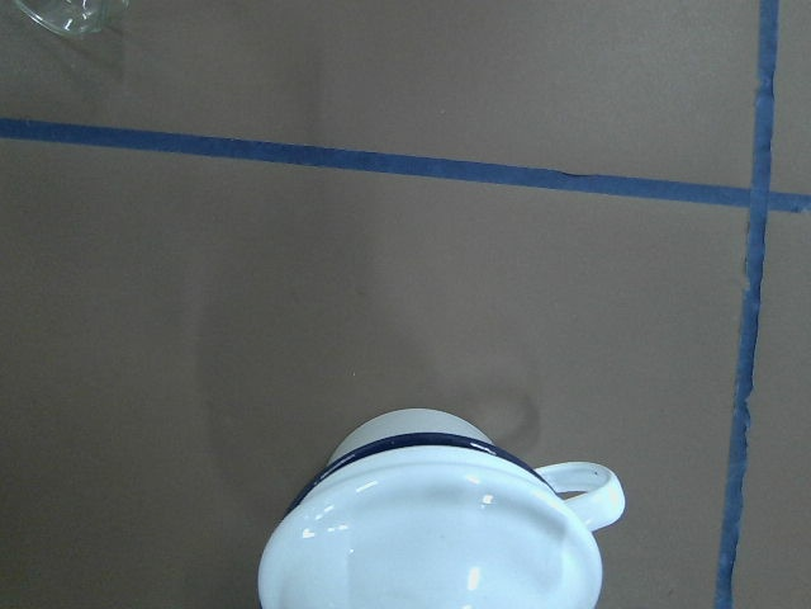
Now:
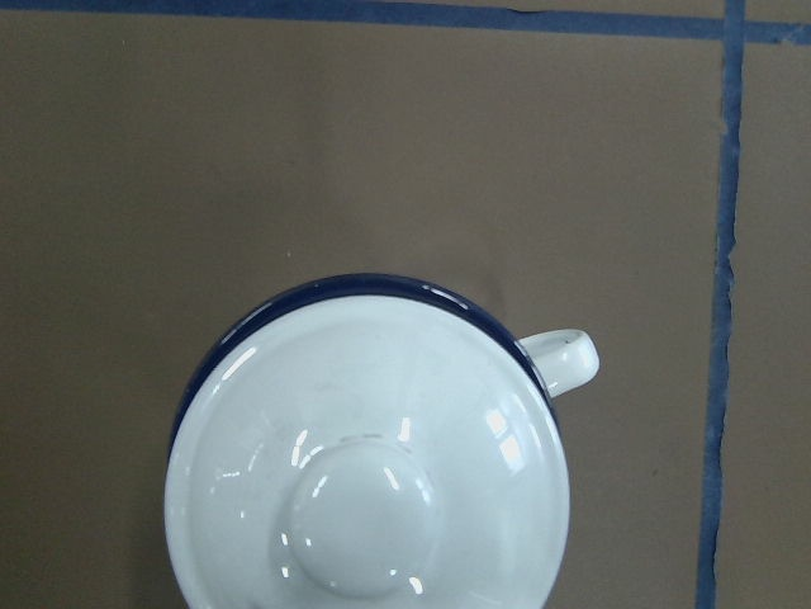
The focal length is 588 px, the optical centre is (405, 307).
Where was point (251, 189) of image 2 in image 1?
[324, 315]
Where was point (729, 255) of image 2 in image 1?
[747, 399]
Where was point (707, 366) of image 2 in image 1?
[723, 498]
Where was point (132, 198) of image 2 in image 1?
[220, 316]
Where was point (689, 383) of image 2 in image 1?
[706, 513]
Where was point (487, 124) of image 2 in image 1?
[535, 270]
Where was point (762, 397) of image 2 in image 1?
[772, 530]
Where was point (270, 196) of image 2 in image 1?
[340, 321]
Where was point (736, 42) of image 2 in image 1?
[761, 210]
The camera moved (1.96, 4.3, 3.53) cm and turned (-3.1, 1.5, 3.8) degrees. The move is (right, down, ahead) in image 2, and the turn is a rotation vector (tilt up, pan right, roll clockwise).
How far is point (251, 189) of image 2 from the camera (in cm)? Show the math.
In image 1: (324, 315)
Lens distortion: small
Without the rotation = (324, 315) rotated by (3.1, -1.5, -3.8) degrees = (308, 289)
Parallax in y = 289 - 189 = 100 px
Pixels from centre = 289 - 307 = -18 px
Depth = (focal length * move down - pixels from centre * move ahead) / parallax = (588 * 4.3 - (-18) * 3.53) / 100 = (2528.4 - (-63.54)) / 100 = 2591.94 / 100 = 25.9 cm
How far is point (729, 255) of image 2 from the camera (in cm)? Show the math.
In image 1: (747, 399)
Lens distortion: small
Without the rotation = (747, 399) rotated by (3.1, -1.5, -3.8) degrees = (729, 344)
Parallax in y = 344 - 255 = 89 px
Pixels from centre = 344 - 307 = 37 px
Depth = (focal length * move down - pixels from centre * move ahead) / parallax = (588 * 4.3 - 37 * 3.53) / 89 = (2528.4 - 130.61) / 89 = 2397.79 / 89 = 26.9 cm
